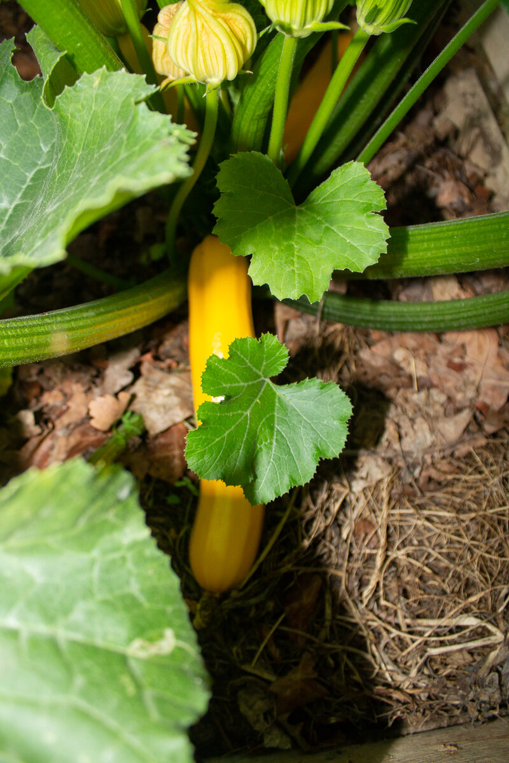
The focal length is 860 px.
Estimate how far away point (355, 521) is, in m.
0.571
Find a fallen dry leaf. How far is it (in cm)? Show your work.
Position in the image: (163, 397)
Endpoints: (149, 363), (168, 428)
Size in pixels = sqrt((168 - 149)**2 + (428 - 363)**2) = 68 px
Real size ~ 4.6 cm
Depth = focal length * real size / size in pixels = 860 * 4.6 / 68 = 58.2 cm
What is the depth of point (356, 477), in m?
0.579
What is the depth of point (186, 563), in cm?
55.6
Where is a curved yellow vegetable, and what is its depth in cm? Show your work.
Position in the image: (212, 336)
Endpoints: (212, 236), (224, 590)
Size in pixels = sqrt((224 - 212)**2 + (590 - 236)**2) = 354 px
Real size ~ 22.1 cm
Depth = focal length * real size / size in pixels = 860 * 22.1 / 354 = 53.7 cm
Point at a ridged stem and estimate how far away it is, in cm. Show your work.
Position in the image: (195, 167)
Endpoints: (169, 257), (218, 91)
Size in pixels = sqrt((218 - 169)**2 + (257 - 91)**2) = 173 px
Real size ~ 9.6 cm
Depth = focal length * real size / size in pixels = 860 * 9.6 / 173 = 47.7 cm
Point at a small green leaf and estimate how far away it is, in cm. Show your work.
Position in the image: (299, 228)
Endpoints: (214, 208), (386, 243)
Size in pixels = sqrt((386 - 214)**2 + (243 - 208)**2) = 176 px
Real size ~ 9.6 cm
Depth = focal length * real size / size in pixels = 860 * 9.6 / 176 = 46.9 cm
